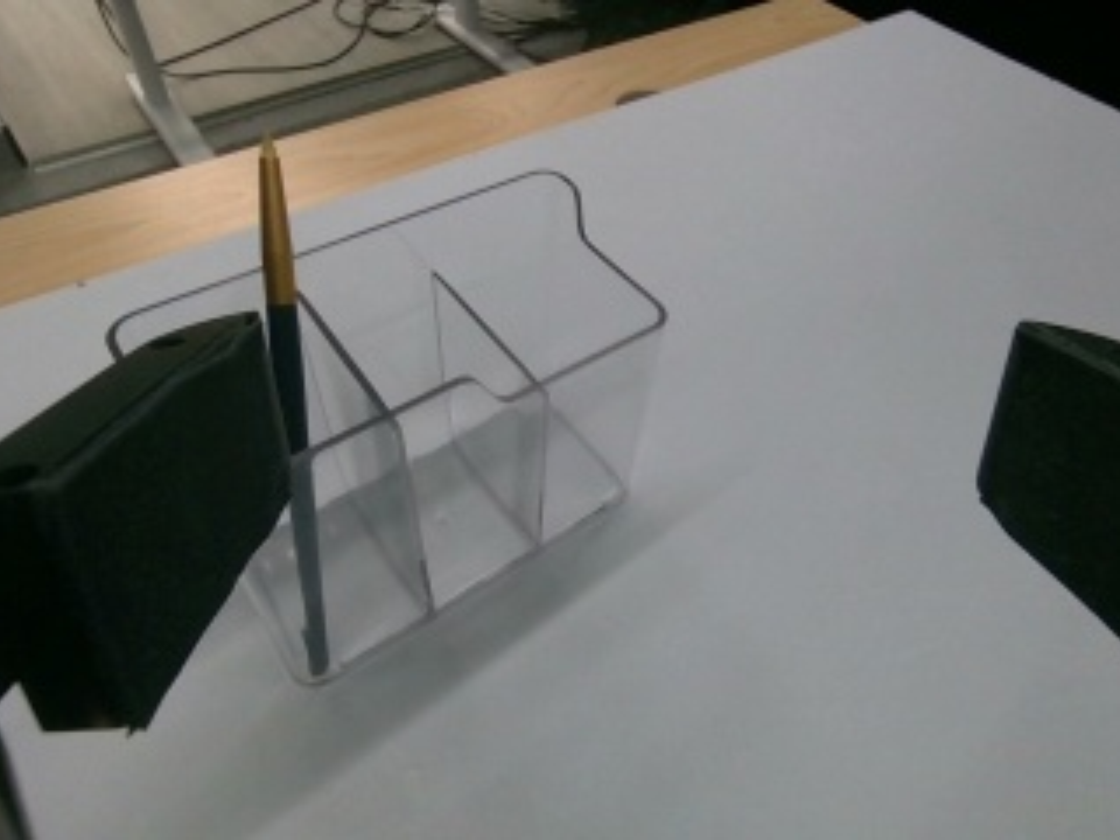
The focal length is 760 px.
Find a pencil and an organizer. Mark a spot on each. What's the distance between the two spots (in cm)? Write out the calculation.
Pencil: pixel (316, 638), depth ~ 20.6 cm
Organizer: pixel (481, 327), depth ~ 21.1 cm
Gap across the image ~ 9.6 cm
Depth gap = 21.1 - 20.6 = 0.5 cm
Distance = sqrt(gap across the image**2 + depth gap**2) = sqrt(9.6**2 + 0.5**2) = 9.6 cm
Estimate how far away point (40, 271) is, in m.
0.36
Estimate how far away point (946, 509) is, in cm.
28.3
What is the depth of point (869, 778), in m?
0.22
